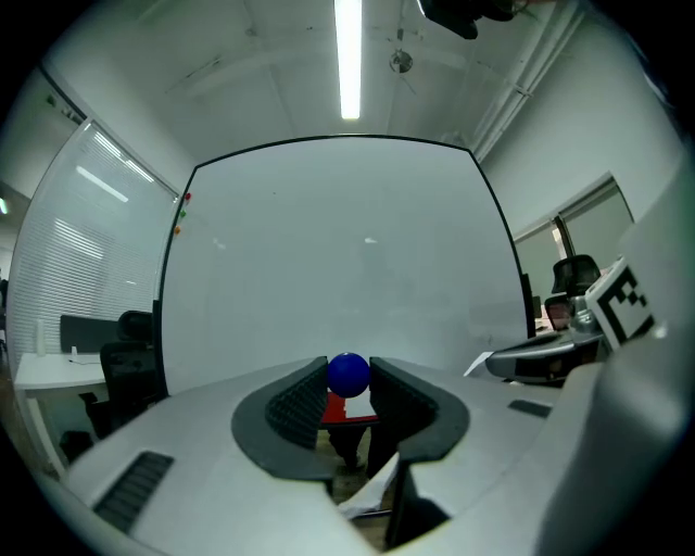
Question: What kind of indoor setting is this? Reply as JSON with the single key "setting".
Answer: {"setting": "office"}

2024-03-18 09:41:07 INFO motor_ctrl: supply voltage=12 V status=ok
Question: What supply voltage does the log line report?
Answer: 12 V

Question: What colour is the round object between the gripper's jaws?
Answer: Dark blue

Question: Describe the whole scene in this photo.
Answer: A fisheye view shows a gripper with black jaws holding a small dark blue ball in front of a large, mostly blank whiteboard. To the left are a glass partition with blinds, a white desk and a black chair, and to the right are a black-and-white square marker and windows. A long bright light hangs from the pale ceiling.

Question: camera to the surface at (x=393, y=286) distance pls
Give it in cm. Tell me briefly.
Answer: Looks like 37.7 cm.

